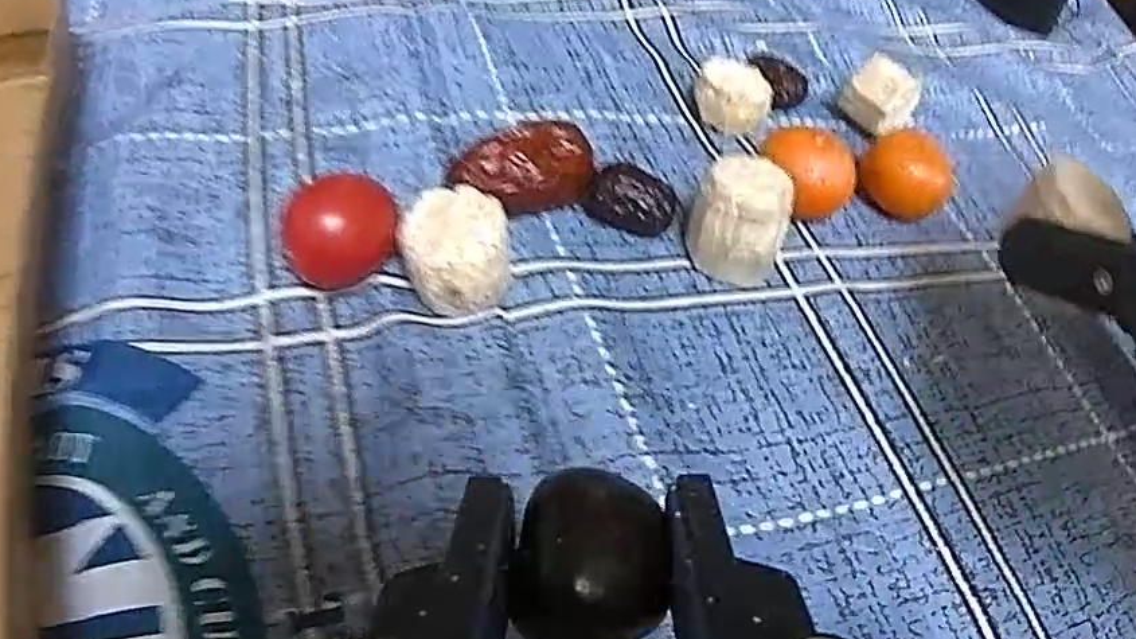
(1) If a robot told to pick up whichever of the dark round fruit at (x=590, y=558) or the tomato at (x=336, y=225) is on the left grabbed the wrong one, which did it grab?
Solution: the dark round fruit
(2) If an ultrasonic sensor beside the lens pinged both, which echo would return first: the dark round fruit at (x=590, y=558) or the tomato at (x=336, y=225)?
Solution: the dark round fruit
(3) Viewing this photo on a small screen that starts at the top and scrolls down, which of the tomato at (x=336, y=225) or the dark round fruit at (x=590, y=558) comes into view last?
Solution: the dark round fruit
(4) If things can only be pushed rightward in the camera's view, which of the tomato at (x=336, y=225) or the dark round fruit at (x=590, y=558) should be pushed to widen the gap between them?
Solution: the dark round fruit
(5) Does the dark round fruit at (x=590, y=558) fall short of being as close to the camera as the tomato at (x=336, y=225)?
Solution: no
